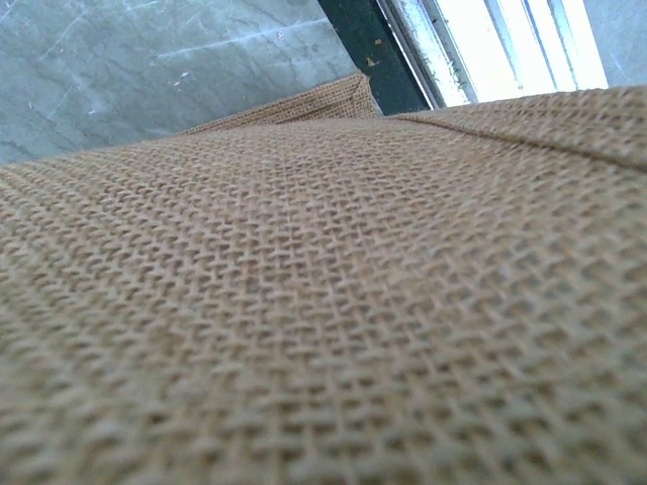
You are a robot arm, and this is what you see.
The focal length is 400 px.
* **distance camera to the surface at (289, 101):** 22.1 cm
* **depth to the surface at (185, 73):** 21.3 cm
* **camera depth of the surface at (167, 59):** 21.0 cm
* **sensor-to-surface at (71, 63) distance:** 20.6 cm
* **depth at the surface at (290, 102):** 22.1 cm
